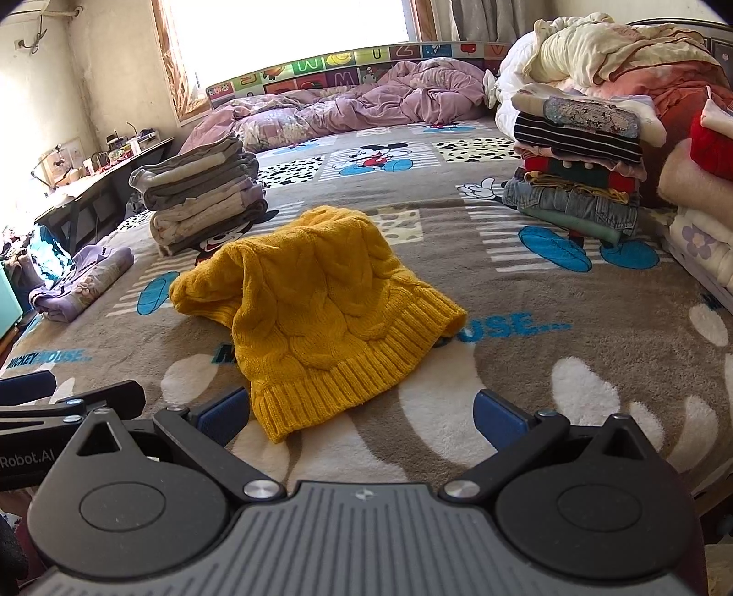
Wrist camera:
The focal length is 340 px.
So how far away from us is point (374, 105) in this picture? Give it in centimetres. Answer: 136.2 centimetres
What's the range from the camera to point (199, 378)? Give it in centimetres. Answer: 32.8 centimetres
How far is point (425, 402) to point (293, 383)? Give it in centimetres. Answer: 11.0 centimetres
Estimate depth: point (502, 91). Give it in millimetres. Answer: 994 millimetres
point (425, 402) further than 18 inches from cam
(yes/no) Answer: No
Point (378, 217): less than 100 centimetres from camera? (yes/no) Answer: Yes
